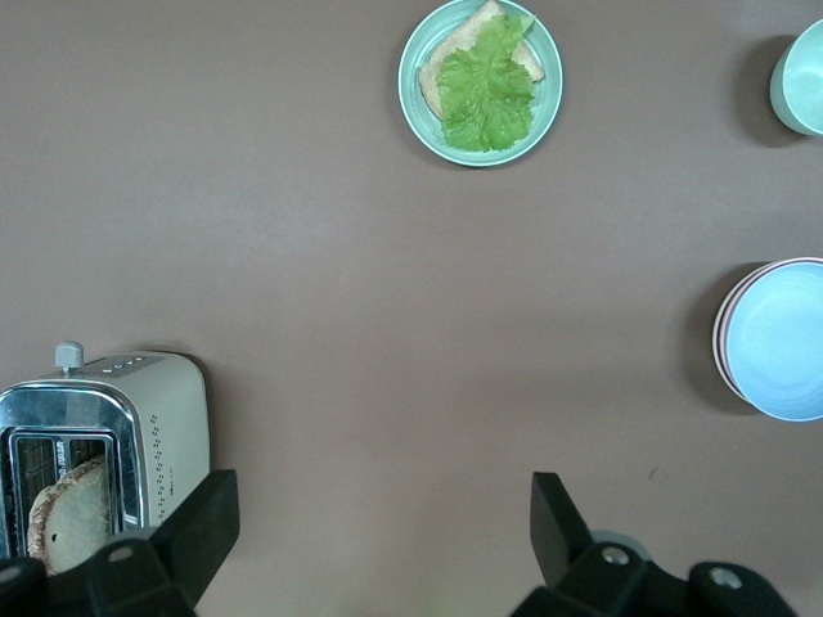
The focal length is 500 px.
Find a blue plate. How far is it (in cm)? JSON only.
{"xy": [776, 321], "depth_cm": 64.1}
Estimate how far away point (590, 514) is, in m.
0.686
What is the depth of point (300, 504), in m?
0.683
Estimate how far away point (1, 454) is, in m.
0.484
